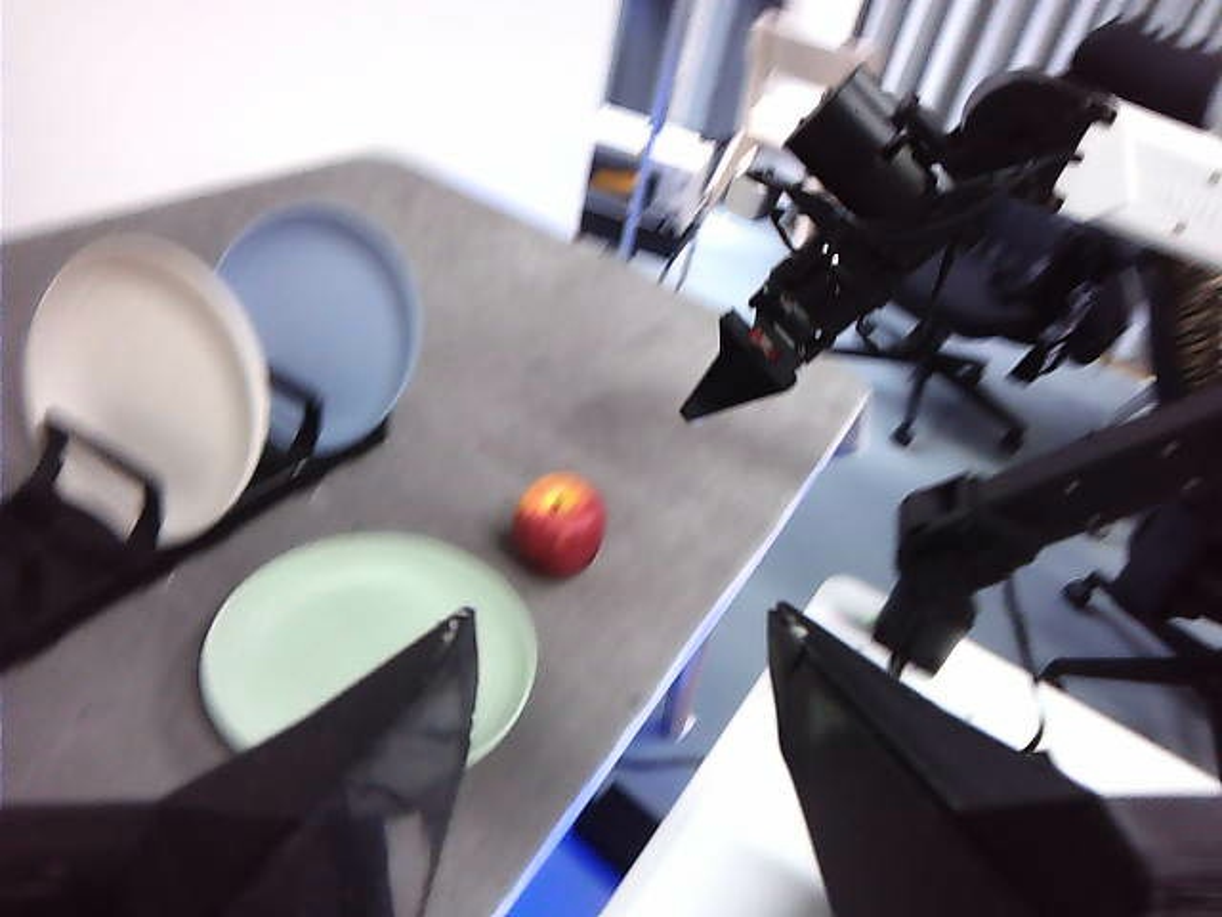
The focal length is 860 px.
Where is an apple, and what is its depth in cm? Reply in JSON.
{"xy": [558, 524], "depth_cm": 64.5}
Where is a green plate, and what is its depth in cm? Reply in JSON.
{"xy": [365, 640], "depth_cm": 58.1}
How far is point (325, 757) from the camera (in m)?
0.09
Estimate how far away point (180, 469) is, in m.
0.59
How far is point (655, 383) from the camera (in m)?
0.93
